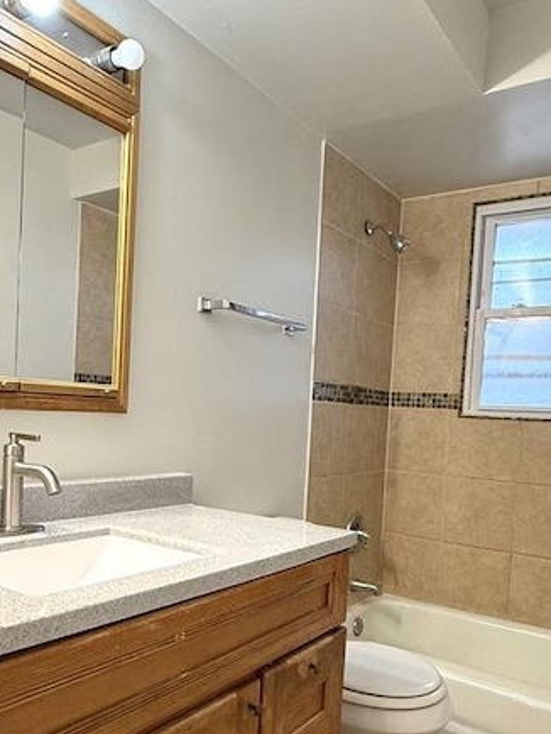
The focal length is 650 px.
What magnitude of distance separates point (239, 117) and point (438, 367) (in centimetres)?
141

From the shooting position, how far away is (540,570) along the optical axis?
260 centimetres

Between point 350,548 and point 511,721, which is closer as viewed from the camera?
point 350,548

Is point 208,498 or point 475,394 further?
point 475,394

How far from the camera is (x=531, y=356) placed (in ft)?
9.11

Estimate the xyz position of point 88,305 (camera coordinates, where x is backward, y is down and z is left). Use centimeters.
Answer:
(-156, -13, 44)

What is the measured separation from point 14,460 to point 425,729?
1255mm

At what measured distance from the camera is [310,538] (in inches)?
52.8

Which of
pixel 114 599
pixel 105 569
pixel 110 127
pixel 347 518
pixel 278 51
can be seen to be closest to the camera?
pixel 114 599

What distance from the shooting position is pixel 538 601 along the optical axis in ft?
8.48

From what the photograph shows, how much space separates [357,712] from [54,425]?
107 centimetres

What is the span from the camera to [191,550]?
1.27 m

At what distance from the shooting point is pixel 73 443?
1.51 metres

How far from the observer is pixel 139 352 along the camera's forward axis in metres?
1.69

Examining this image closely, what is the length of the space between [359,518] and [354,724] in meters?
1.13

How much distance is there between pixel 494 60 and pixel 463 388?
125 centimetres

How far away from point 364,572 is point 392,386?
859 millimetres

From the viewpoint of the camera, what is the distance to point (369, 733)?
161cm

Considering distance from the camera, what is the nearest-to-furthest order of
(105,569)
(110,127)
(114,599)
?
(114,599) < (105,569) < (110,127)

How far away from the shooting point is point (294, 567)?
124cm

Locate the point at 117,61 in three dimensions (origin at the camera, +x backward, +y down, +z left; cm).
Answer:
(-158, -66, 36)

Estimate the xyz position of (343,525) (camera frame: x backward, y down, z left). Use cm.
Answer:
(-264, 67, -28)
